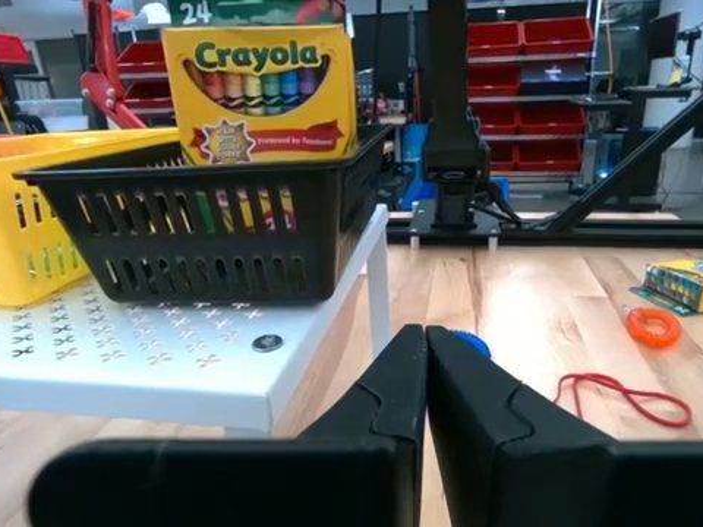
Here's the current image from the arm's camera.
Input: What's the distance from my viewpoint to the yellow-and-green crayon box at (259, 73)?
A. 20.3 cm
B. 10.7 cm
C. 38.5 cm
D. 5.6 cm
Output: A
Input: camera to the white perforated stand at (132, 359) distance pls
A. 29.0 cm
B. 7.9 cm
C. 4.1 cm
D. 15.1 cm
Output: D
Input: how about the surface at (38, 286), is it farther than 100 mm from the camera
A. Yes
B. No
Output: A
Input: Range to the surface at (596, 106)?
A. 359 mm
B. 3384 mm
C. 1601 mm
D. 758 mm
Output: B
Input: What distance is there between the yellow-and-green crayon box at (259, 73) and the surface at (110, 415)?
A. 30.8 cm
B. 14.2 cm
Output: B
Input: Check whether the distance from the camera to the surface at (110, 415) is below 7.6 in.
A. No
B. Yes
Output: B
